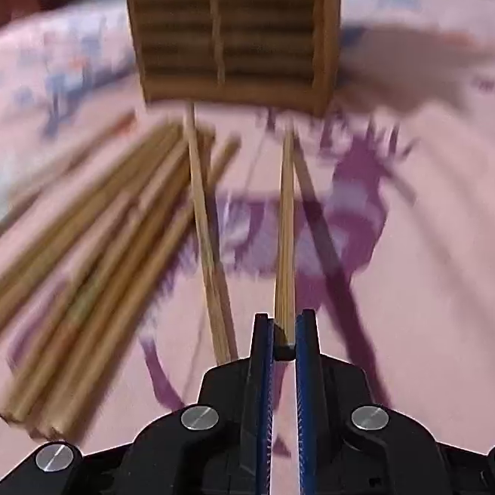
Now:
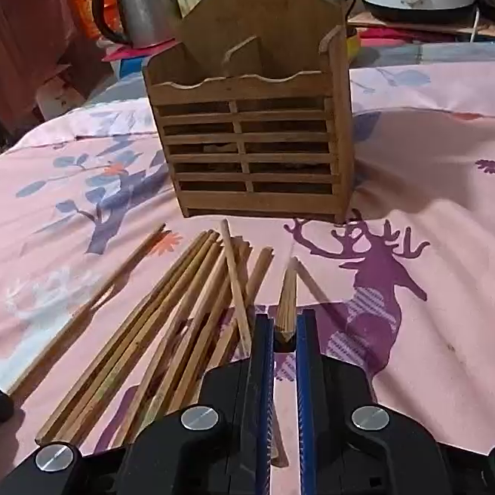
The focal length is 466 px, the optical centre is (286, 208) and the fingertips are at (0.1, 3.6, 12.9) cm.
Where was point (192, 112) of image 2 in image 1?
out of view
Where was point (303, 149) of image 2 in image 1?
[285, 33]
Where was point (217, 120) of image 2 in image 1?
out of view
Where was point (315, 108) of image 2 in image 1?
out of view
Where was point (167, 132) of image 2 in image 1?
[137, 11]
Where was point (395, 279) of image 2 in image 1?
[379, 177]
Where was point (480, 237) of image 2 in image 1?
[475, 143]
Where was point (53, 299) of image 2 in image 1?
out of view
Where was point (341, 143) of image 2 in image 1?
[327, 31]
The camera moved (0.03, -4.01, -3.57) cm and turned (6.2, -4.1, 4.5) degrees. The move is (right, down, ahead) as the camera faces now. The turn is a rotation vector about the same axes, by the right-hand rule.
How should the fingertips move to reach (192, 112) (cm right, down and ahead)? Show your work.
Same point in image 1: out of view, so can't triangulate
Estimated depth ≈ 33.8 cm
Right of the camera ≈ -7.1 cm
Down from the camera ≈ -7.2 cm
Offset = (right, down, depth) - fingertips = (-7.1, -7.2, 33.8) - (0.1, 3.6, 12.9) = (-7.2, -10.8, 20.9) cm
Between the fingers? no
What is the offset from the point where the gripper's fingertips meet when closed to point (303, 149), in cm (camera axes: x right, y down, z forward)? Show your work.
Same point in image 1: (285, 33)
Lens distortion: too large to triangulate
Estimated depth ≈ 33.2 cm
Right of the camera = (x - centre x) × depth / focal length = (303 - 286) × 33.2 / 466 = 1.2 cm
Down from the camera = (y - centre y) × depth / focal length = (149 - 208) × 33.2 / 466 = -4.2 cm
Offset = (right, down, depth) - fingertips = (1.2, -4.2, 33.2) - (0.1, 3.6, 12.9) = (1.1, -7.8, 20.3) cm
Between the fingers? no
